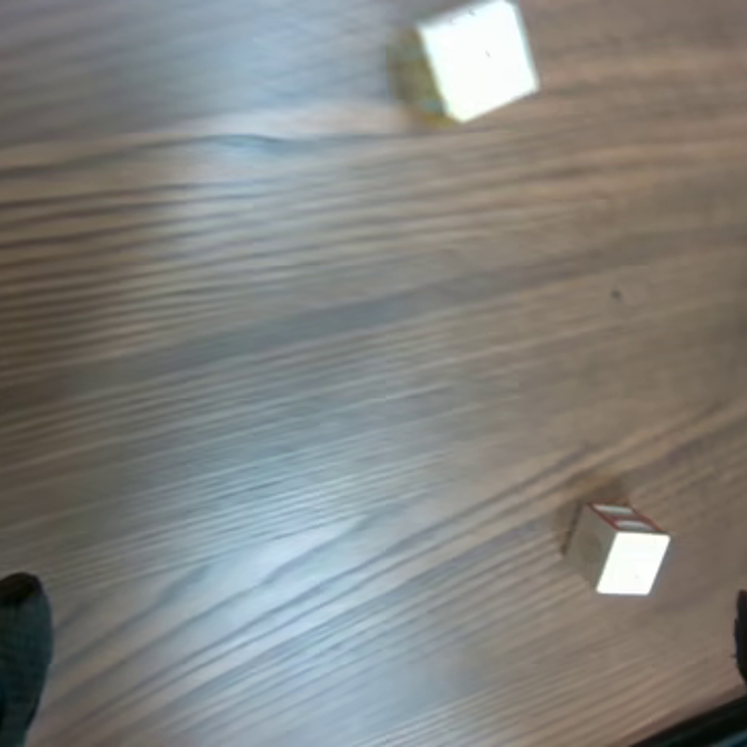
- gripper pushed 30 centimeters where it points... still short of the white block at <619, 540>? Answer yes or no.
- No
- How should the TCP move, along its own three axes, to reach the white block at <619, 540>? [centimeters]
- Right: 10.2 centimeters / down: 12.4 centimeters / forward: 16.4 centimeters
